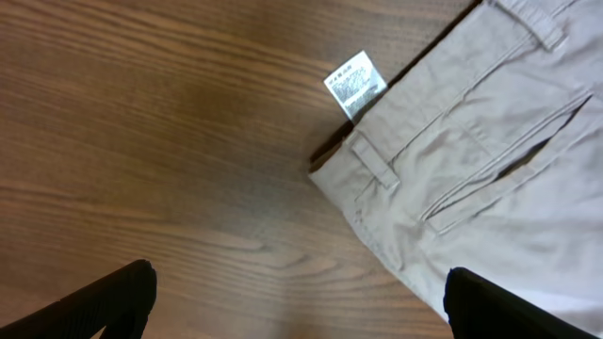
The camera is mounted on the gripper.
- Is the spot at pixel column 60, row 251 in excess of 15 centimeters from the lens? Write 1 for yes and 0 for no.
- 1
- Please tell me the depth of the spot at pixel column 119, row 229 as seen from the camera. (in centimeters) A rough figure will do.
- 28 centimeters.
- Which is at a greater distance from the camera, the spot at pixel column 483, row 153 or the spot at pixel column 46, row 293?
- The spot at pixel column 46, row 293.
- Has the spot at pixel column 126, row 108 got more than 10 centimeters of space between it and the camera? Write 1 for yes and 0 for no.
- 1
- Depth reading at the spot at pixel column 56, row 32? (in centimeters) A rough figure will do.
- 23 centimeters.
